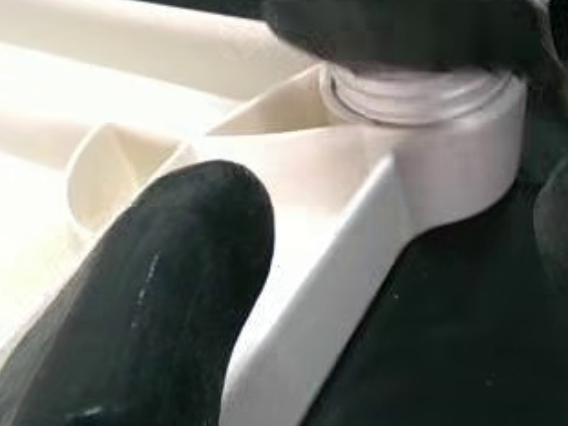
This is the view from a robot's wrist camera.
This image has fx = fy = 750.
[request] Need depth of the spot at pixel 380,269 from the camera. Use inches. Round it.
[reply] About 7 inches
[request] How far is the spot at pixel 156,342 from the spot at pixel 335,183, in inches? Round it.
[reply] About 5 inches
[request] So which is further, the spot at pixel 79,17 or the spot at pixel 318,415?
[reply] The spot at pixel 79,17
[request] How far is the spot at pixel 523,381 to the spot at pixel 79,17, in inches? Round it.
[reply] About 7 inches
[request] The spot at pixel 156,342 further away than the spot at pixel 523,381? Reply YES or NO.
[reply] NO
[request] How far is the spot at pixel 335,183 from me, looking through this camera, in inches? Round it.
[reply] About 7 inches
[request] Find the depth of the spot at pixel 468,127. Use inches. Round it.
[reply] About 7 inches
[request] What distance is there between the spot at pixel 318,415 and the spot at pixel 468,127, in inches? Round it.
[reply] About 3 inches
